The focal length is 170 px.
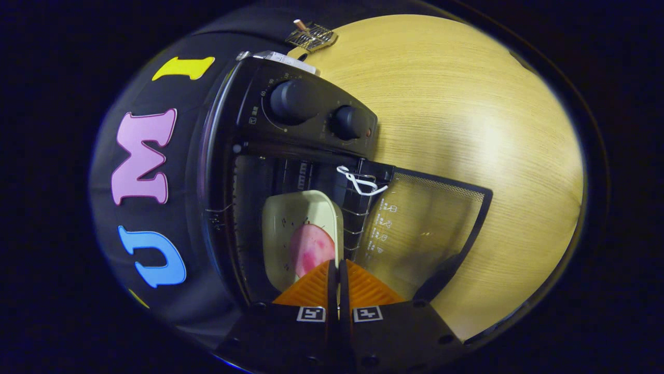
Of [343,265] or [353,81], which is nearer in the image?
[343,265]

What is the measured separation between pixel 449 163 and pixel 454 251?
12.2 centimetres

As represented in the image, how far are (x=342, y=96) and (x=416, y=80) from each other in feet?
0.453

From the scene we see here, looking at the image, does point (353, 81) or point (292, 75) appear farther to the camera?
point (353, 81)

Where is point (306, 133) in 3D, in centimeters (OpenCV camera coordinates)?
(-2.3, -5.1, 11.7)

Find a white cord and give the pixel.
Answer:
[358,182]

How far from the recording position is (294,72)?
0.292 ft

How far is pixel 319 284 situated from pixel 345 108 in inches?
6.40

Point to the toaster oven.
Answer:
(244,156)

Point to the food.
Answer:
[310, 248]

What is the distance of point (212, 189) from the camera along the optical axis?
83mm

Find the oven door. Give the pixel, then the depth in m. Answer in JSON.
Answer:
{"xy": [430, 228], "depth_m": 0.184}

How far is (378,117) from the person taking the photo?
0.217 meters

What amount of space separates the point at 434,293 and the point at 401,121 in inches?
11.11

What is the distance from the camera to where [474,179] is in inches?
5.71

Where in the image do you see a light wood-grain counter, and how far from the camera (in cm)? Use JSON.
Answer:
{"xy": [467, 114], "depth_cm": 13.4}

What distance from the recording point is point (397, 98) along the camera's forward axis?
0.192 meters

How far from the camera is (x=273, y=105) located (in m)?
0.087

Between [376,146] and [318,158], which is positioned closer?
[318,158]

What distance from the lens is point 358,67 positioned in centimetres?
21.8

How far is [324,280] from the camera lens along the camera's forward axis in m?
0.110

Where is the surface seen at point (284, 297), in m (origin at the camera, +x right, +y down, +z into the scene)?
(-0.033, 0.074, 0.082)

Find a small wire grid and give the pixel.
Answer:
[311,36]
